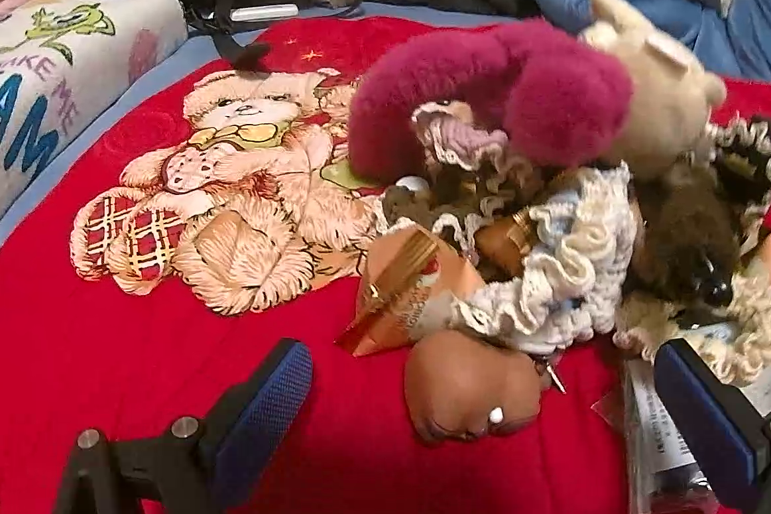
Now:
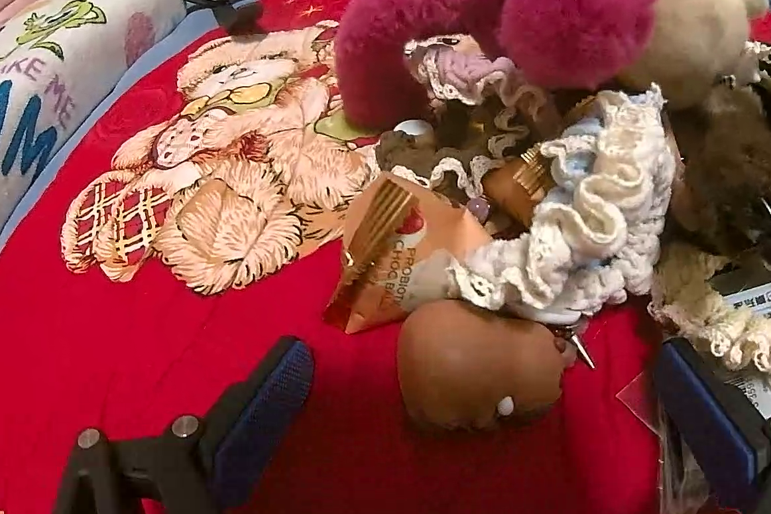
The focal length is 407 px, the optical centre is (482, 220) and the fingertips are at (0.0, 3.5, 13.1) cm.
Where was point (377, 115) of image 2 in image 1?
[384, 170]
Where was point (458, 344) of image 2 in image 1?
[460, 364]
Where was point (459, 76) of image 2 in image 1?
[460, 144]
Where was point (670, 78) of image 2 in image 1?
[637, 156]
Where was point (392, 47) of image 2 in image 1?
[406, 113]
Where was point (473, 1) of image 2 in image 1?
[477, 78]
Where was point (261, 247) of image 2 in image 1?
[276, 277]
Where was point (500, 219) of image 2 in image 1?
[489, 268]
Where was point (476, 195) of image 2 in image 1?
[468, 248]
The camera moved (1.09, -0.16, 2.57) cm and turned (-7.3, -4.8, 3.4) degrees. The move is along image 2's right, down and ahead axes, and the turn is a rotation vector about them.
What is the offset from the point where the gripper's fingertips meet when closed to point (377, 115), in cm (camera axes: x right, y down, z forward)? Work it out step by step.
In image 1: (384, 170)
Lens distortion: small
Corrected for the turn = (384, 170) rotated by (7.3, 4.8, -3.4) degrees = (413, 123)
Disparity in x = 413 - 377 = 36 px
Pixels from centre = 413 - 482 = -69 px
Depth = (focal length * move right - pixels from centre * move ahead) / disparity = (407 * 1.09 - (-69) * 2.57) / 36 = (443.63 - (-177.33)) / 36 = 620.96 / 36 = 17.2 cm
Right of the camera: about -4.6 cm
Down from the camera: about -4.7 cm
Offset = (right, down, depth) - fingertips = (-4.6, -4.7, 17.2) - (0.0, 3.5, 13.1) = (-4.6, -8.2, 4.1) cm
Between the fingers? no
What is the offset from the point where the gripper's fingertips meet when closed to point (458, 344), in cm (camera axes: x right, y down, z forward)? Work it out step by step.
In image 1: (460, 364)
Lens distortion: small
Corrected for the turn = (460, 364) rotated by (7.3, 4.8, -3.4) degrees = (501, 308)
Disparity in x = 501 - 458 = 43 px
Pixels from centre = 501 - 482 = 19 px
Depth = (focal length * move right - pixels from centre * move ahead) / disparity = (407 * 1.09 - 19 * 2.57) / 43 = (443.63 - 48.83) / 43 = 394.8 / 43 = 9.2 cm
Right of the camera = (x - centre x) * depth / focal length = (458 - 482) * 9.2 / 407 = -0.5 cm
Down from the camera = (y - centre y) * depth / focal length = (344 - 220) * 9.2 / 407 = 2.8 cm
Offset = (right, down, depth) - fingertips = (-0.5, 2.8, 9.2) - (0.0, 3.5, 13.1) = (-0.5, -0.7, -3.9) cm
Between the fingers? maybe
